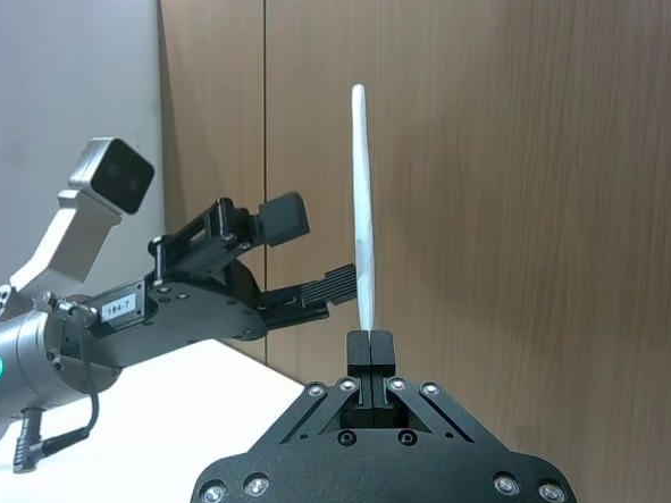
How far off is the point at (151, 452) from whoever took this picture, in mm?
515 mm, roughly.
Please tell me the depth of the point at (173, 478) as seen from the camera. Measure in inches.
Its depth is about 18.7 in.
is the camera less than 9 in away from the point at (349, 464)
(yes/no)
Yes
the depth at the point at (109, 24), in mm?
773 mm.
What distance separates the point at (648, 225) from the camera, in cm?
Close to 34.2 cm.
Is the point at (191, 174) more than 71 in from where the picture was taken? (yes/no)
No
